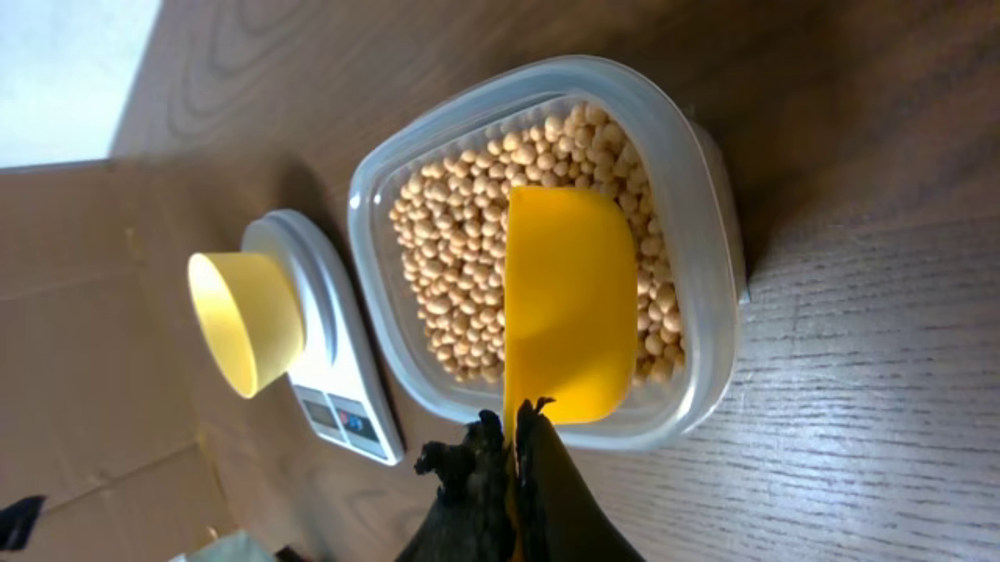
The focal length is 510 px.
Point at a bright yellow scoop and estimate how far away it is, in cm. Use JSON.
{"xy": [571, 297], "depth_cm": 11.1}
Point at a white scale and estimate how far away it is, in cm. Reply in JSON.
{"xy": [335, 373], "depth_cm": 41.3}
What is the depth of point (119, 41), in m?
0.586
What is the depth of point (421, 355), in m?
0.235
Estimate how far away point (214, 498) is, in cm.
108.3
